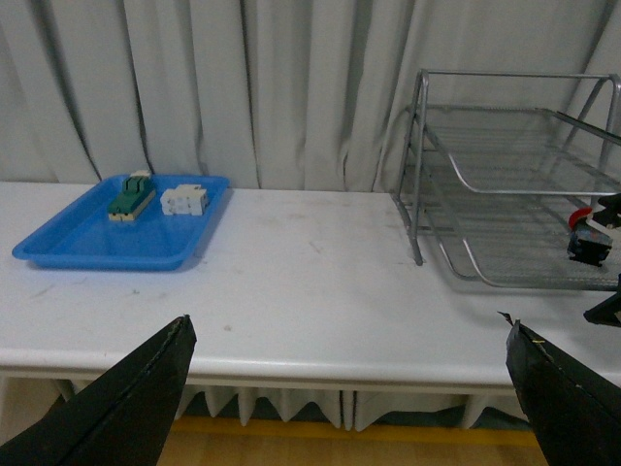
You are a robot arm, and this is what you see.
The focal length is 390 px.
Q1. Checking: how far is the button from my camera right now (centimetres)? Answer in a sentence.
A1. The button sits 41.2 centimetres from the camera.

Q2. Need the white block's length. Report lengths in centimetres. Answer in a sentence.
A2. Measured along its longest side, the white block is about 8.7 centimetres.

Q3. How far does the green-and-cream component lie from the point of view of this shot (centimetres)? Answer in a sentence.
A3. From the lens, the green-and-cream component is about 73.7 centimetres away.

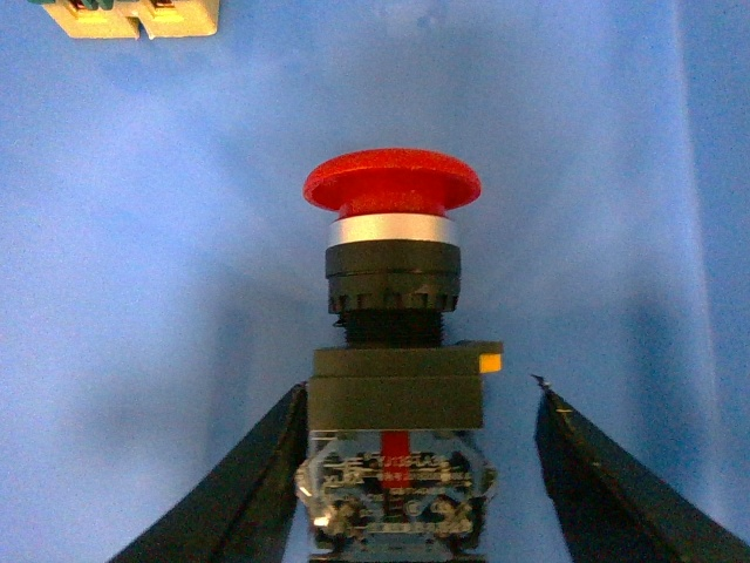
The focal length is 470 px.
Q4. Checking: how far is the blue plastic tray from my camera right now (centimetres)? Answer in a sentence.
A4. The blue plastic tray sits 12.5 centimetres from the camera.

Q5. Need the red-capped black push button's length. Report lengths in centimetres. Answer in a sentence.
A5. Measured along its longest side, the red-capped black push button is about 3.3 centimetres.

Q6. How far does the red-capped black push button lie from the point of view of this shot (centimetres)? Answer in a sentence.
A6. From the lens, the red-capped black push button is about 8.9 centimetres away.

